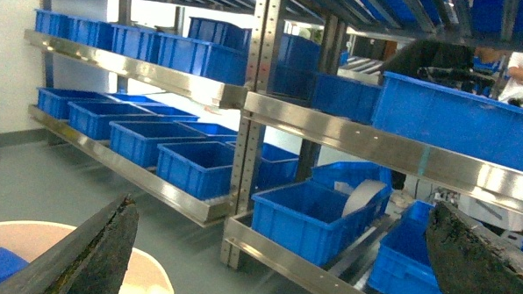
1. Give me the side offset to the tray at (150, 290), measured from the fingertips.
9.4cm left
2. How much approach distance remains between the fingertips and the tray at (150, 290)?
roughly 11.0cm
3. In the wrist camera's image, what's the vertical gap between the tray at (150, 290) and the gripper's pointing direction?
19.5cm down
